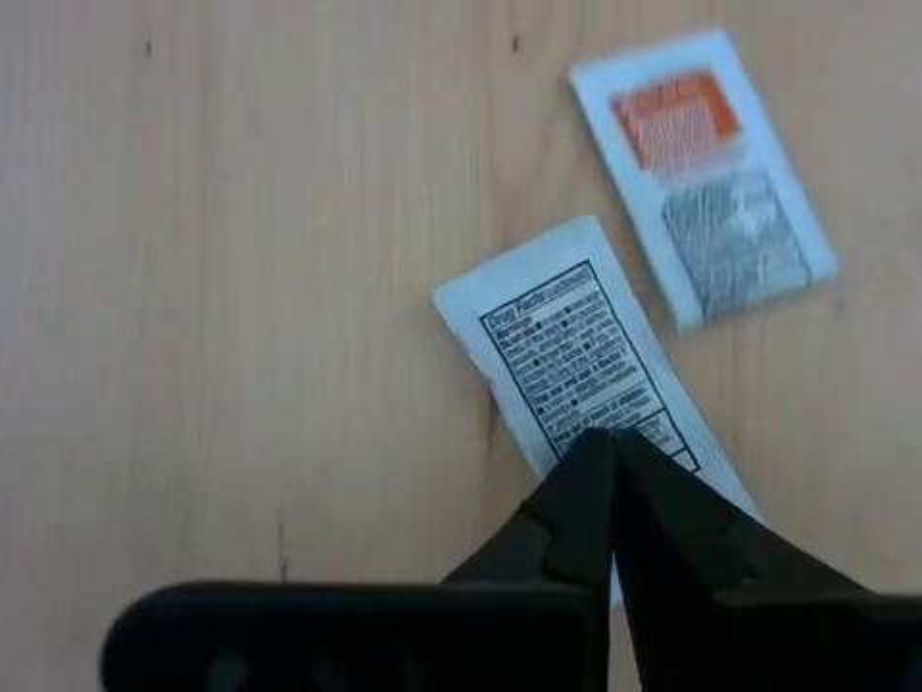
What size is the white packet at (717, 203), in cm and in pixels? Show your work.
Real span ≈ 5.0 cm
Edges: (649, 46), (760, 302)
Span in pixels = sqrt((760 - 649)^2 + (302 - 46)^2) = 279 px
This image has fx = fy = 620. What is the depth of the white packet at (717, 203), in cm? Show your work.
Distance from the camera = focal length * real span / span in pixels = 620 * 5.0 / 279 = 11.1 cm
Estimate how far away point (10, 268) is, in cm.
9.9
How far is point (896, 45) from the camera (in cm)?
11.5
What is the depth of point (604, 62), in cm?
11.0
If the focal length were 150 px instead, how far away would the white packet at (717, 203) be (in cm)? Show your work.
Distance from the camera = focal length * real span / span in pixels = 150 * 5.0 / 279 = 2.7 cm
